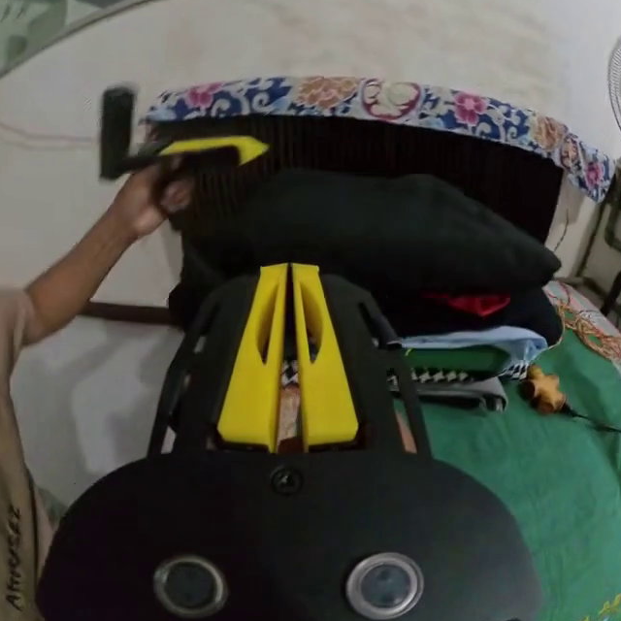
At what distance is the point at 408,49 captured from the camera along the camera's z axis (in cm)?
65.8

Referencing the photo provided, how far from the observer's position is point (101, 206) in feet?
3.369

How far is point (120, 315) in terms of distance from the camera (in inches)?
61.92

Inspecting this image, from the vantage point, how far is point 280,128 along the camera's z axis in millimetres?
758

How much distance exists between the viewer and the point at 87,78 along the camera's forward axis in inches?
26.16

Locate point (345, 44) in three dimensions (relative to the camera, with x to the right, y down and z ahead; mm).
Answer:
(141, -915, 660)

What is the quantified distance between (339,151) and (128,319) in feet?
5.391

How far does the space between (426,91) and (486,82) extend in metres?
0.357

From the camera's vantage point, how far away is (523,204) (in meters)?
0.869

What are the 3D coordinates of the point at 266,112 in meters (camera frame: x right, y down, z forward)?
(-0.136, -0.624, 0.713)

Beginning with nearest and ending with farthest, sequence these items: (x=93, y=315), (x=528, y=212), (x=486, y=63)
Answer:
(x=486, y=63)
(x=528, y=212)
(x=93, y=315)

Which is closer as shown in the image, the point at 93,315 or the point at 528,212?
the point at 528,212

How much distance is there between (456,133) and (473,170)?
0.505ft

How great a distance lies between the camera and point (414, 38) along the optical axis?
628 mm

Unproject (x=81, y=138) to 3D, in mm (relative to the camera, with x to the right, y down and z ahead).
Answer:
(-1089, -775, 833)

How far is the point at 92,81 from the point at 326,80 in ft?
3.484

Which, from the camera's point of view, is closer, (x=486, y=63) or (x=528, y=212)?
(x=486, y=63)

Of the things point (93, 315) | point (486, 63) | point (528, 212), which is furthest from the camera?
point (93, 315)

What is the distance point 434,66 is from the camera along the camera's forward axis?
27.04 inches

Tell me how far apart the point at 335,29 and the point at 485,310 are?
102.5cm

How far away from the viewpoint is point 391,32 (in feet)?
2.042

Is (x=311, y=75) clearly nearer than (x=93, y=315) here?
Yes

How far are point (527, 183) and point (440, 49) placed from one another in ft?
2.042
